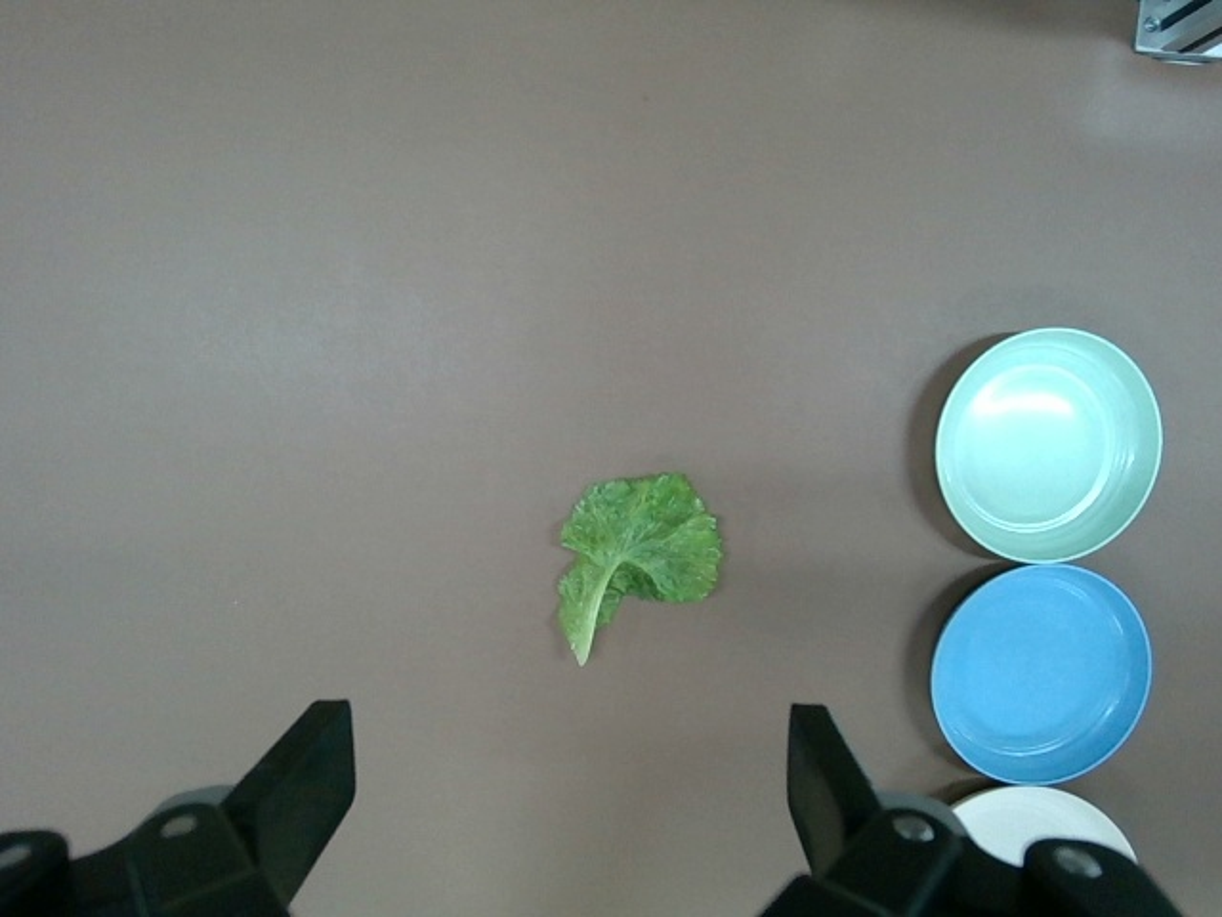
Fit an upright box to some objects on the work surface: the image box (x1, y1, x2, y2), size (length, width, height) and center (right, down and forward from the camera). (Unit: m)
- green lettuce leaf: [558, 474, 724, 665]; [0.150, 0.118, 0.028]; [0.013, 0.079, 0.614] m

